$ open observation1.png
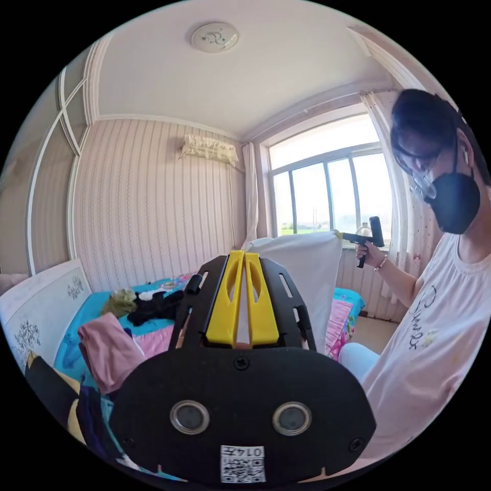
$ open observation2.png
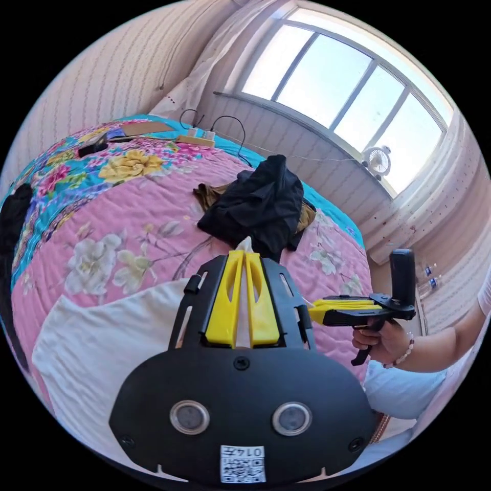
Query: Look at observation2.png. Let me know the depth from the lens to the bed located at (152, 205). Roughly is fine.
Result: 0.3 m.
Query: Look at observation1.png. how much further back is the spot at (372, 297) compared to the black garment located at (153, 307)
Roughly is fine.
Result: 0.4 m.
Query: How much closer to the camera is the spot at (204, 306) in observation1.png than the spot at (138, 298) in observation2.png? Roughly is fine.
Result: 0.1 m.
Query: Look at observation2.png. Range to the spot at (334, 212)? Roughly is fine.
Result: 0.7 m.
